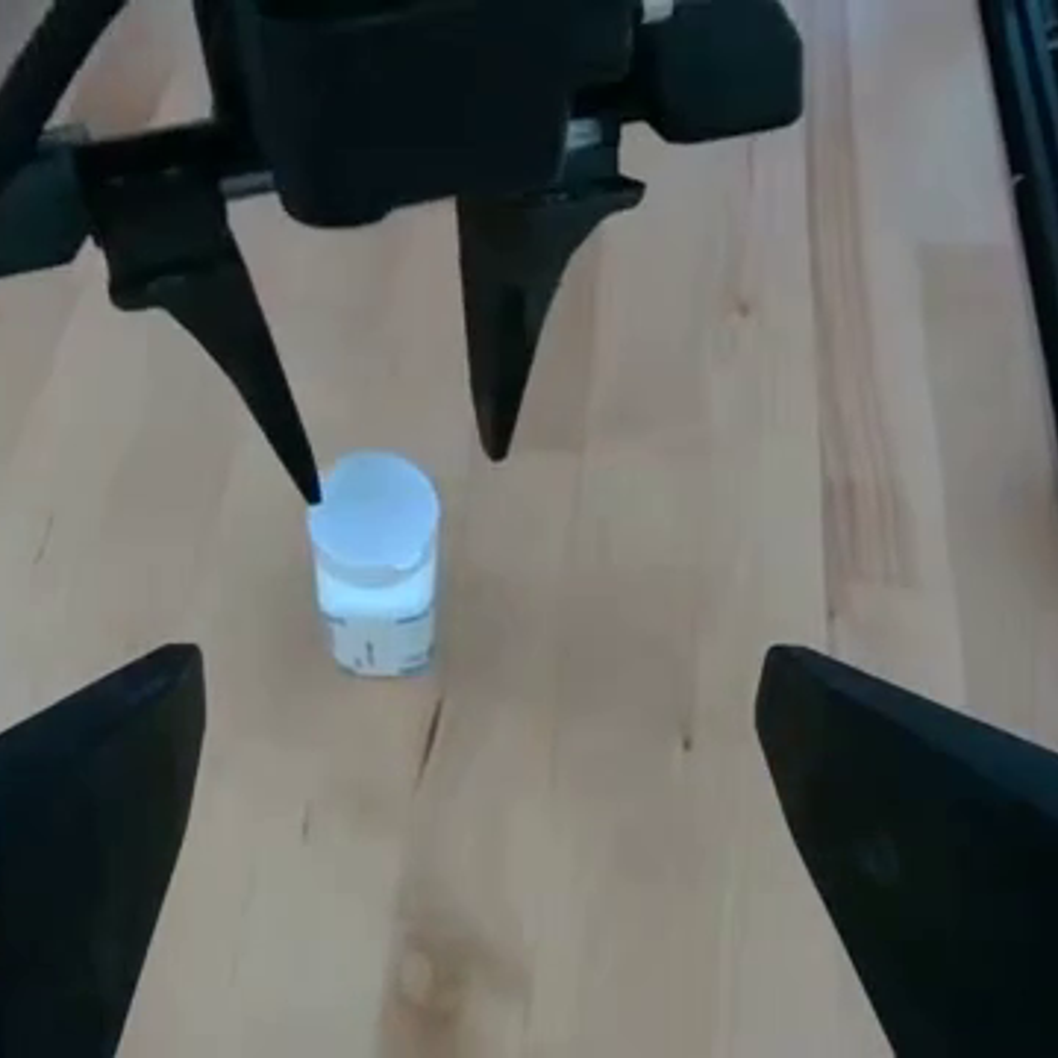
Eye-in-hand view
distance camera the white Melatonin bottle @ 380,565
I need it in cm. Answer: It's 27.8 cm away.
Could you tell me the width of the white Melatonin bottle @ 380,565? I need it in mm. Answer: Probably around 37 mm.
